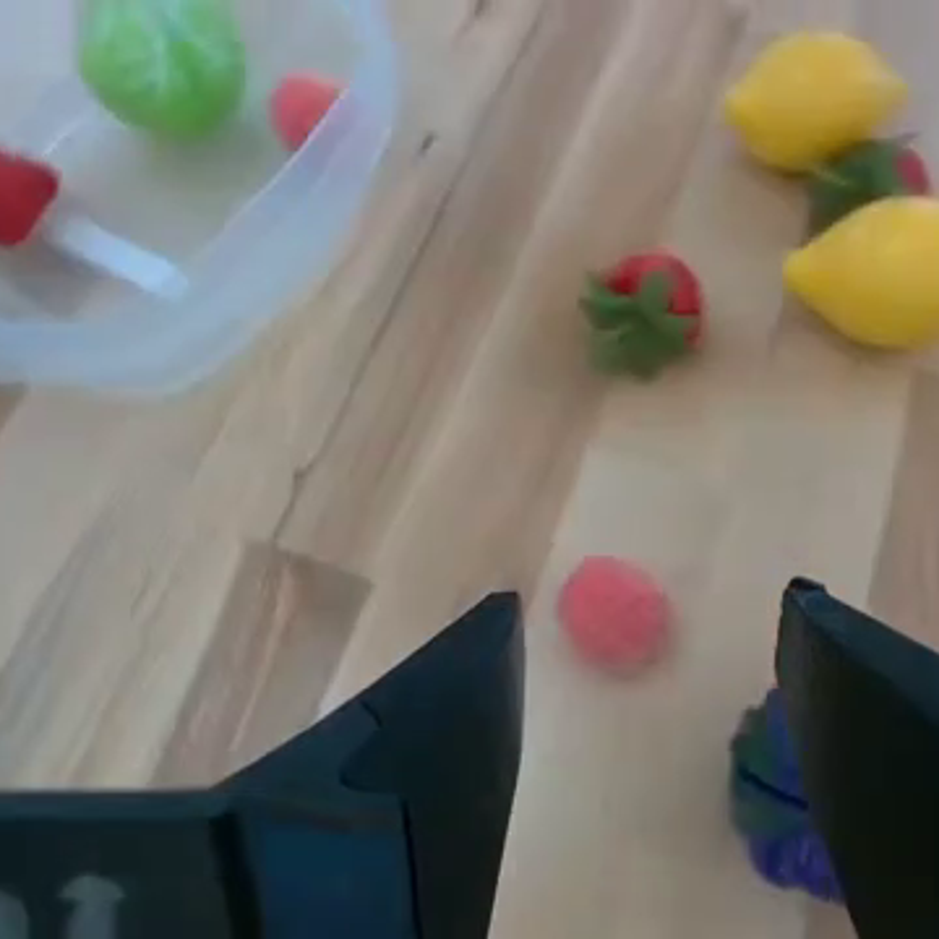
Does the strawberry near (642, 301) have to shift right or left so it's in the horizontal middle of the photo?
Left
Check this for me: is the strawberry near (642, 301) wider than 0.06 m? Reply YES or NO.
NO
